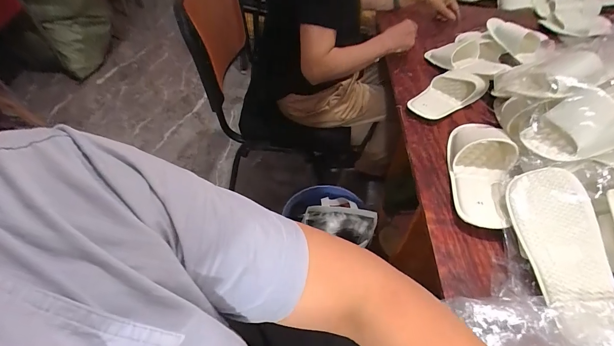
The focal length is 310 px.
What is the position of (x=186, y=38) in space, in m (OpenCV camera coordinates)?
(-0.295, -0.330, 0.767)

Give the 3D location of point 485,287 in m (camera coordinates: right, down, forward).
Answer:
(0.255, 0.164, 0.447)

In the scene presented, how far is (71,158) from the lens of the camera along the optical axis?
7.10 inches

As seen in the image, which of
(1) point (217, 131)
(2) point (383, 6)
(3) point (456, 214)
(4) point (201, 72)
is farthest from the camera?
(1) point (217, 131)

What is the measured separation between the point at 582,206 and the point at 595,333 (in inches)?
6.60

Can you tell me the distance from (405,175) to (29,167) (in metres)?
1.251

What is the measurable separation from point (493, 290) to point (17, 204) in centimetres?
50.6

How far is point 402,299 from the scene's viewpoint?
0.265 metres

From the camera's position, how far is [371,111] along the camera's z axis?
3.376 feet

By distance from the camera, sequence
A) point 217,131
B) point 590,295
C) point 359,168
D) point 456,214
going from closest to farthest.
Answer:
point 590,295
point 456,214
point 359,168
point 217,131

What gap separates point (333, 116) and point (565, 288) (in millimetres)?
726

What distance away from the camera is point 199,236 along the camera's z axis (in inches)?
8.13

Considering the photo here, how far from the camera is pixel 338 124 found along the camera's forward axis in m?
1.036

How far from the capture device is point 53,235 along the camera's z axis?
0.157 meters

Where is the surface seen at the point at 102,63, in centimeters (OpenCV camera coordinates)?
(-138.5, -73.8, 211.4)

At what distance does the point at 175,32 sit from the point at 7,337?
260.6cm

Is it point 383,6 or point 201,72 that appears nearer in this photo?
point 201,72

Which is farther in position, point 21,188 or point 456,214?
point 456,214

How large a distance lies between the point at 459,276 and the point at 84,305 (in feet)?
1.497

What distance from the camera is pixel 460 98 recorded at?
0.701 metres

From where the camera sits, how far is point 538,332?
370 millimetres

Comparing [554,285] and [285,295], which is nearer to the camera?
[285,295]

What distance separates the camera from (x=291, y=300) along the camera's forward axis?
249 mm
